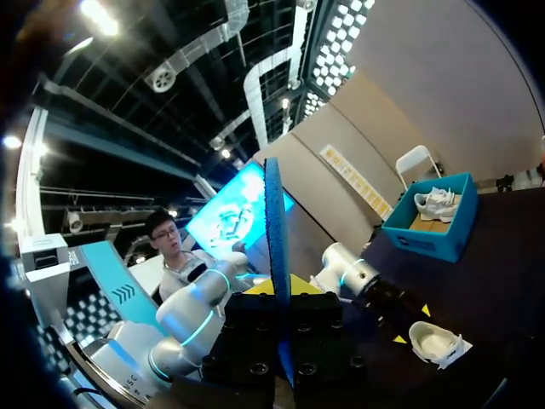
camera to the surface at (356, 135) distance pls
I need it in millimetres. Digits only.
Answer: 2281
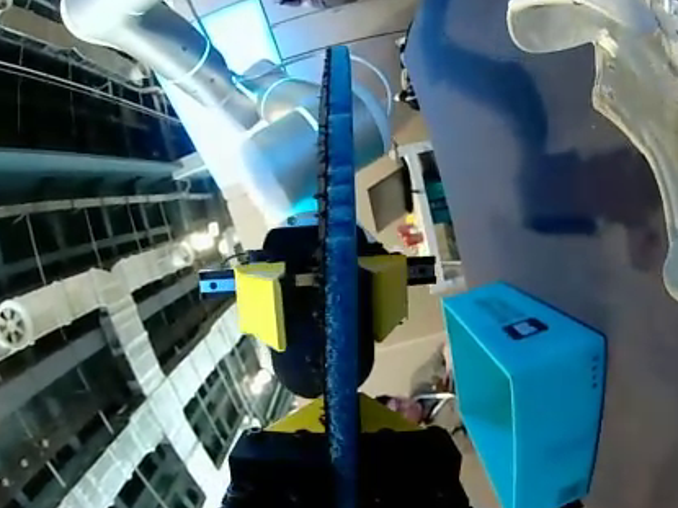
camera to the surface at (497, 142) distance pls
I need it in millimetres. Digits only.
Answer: 520
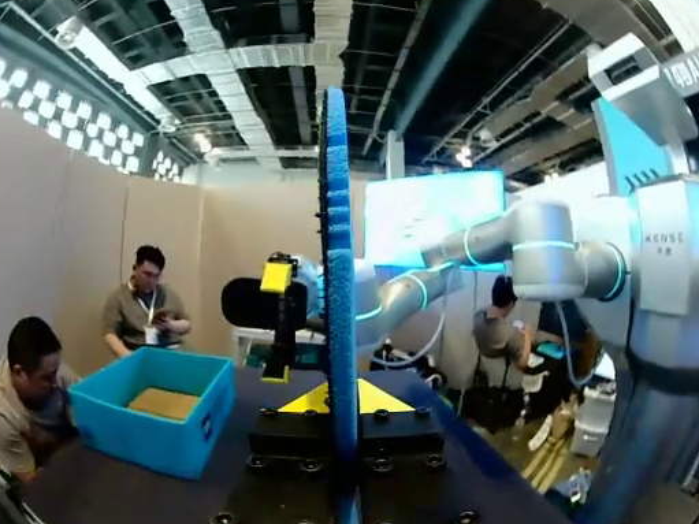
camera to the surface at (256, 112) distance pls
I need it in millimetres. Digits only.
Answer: 5637
